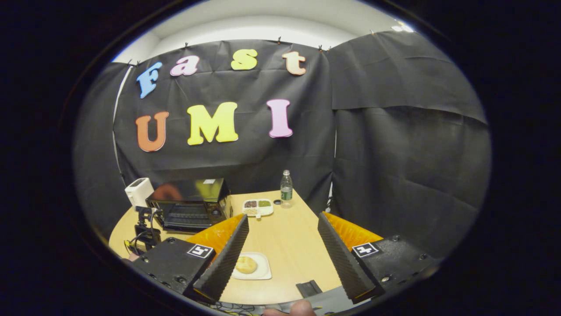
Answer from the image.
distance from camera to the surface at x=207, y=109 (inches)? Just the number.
31.5
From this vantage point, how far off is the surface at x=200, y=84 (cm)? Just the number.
73.7
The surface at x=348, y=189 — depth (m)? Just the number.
0.956
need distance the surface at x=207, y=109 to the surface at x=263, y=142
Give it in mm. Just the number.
481
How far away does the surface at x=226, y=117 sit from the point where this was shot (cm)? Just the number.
85.6
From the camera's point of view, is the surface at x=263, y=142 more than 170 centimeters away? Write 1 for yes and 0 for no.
0
